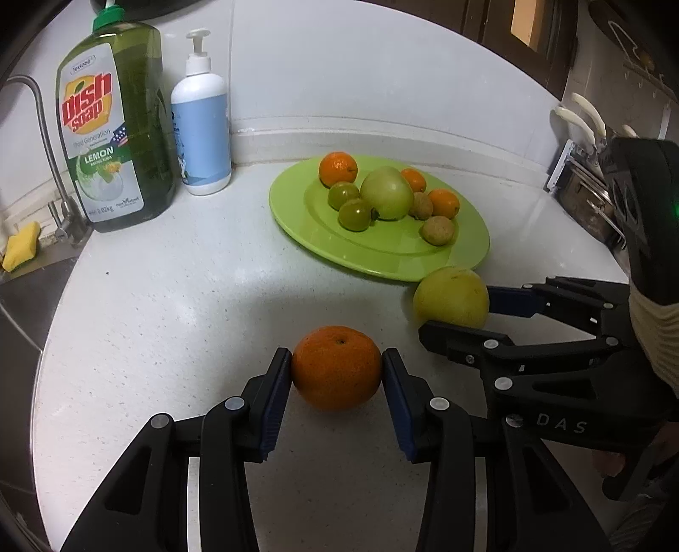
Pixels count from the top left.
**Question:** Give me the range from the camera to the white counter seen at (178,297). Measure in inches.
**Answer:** About 6.4 in.

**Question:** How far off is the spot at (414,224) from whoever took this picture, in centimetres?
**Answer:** Looks like 24.4 cm.

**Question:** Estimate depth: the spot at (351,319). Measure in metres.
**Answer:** It's 0.169 m away.

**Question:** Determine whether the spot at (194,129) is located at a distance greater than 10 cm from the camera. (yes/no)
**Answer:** Yes.

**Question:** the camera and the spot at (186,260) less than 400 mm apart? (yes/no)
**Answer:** Yes.

